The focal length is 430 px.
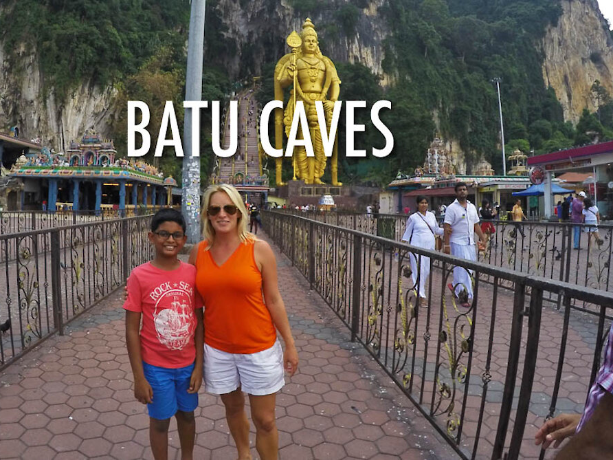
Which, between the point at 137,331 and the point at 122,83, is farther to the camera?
the point at 122,83

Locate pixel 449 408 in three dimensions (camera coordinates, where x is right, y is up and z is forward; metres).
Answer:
(0.83, -1.06, 2.63)

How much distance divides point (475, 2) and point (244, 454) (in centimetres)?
9411

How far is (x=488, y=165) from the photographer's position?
4179cm

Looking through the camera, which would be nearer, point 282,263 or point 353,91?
point 282,263

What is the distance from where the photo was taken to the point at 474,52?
64.9m

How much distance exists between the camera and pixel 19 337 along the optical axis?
424 centimetres

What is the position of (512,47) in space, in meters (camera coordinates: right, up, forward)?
(30.64, 27.45, 68.31)

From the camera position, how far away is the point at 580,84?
242 ft

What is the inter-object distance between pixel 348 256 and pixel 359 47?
52.6 m

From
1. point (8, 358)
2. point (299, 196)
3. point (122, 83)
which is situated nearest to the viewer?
point (8, 358)

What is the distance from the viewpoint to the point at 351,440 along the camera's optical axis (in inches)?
108

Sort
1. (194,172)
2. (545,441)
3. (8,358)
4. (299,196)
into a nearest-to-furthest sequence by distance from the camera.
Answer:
1. (545,441)
2. (8,358)
3. (194,172)
4. (299,196)

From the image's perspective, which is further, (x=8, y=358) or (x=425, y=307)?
(x=425, y=307)

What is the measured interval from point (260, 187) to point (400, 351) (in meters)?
28.9

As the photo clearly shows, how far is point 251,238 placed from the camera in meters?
2.13

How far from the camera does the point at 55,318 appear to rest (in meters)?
4.36

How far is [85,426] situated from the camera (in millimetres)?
2694

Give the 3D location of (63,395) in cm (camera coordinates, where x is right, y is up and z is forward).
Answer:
(-186, -127, 309)

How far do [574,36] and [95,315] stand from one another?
88209mm

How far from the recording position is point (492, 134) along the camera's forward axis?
5884 centimetres

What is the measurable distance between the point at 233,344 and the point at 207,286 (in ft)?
1.02

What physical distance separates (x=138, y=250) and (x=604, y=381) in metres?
7.88
